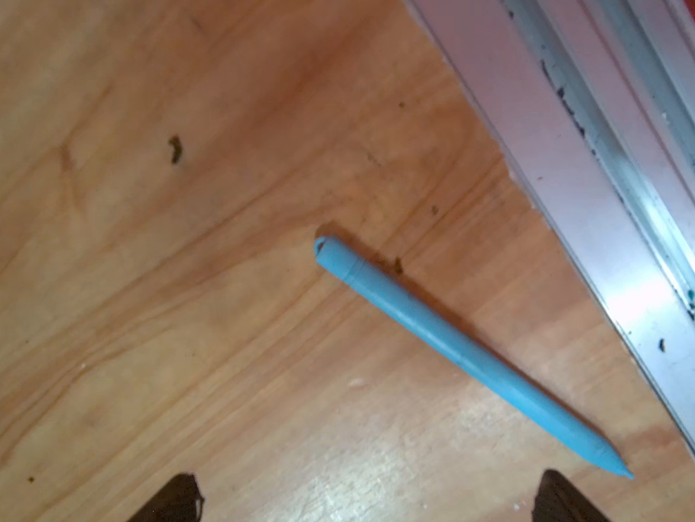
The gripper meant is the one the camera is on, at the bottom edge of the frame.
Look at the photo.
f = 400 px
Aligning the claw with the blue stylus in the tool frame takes 0.031 meters to the right and 0.012 meters up.
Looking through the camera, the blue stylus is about 0.121 meters away.
